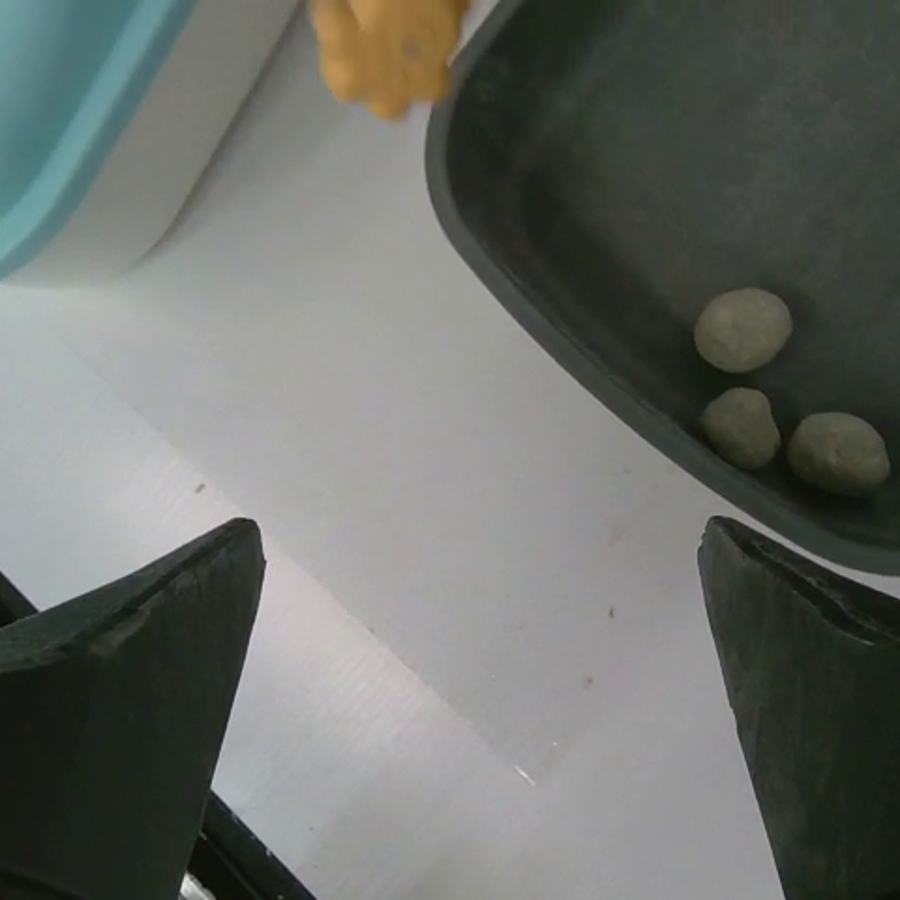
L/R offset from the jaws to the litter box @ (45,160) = Left 15.4 cm.
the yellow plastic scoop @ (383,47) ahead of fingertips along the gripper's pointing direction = 12.1 cm.
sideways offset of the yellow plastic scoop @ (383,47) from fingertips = Left 2.5 cm.
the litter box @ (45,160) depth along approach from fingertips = 16.1 cm.
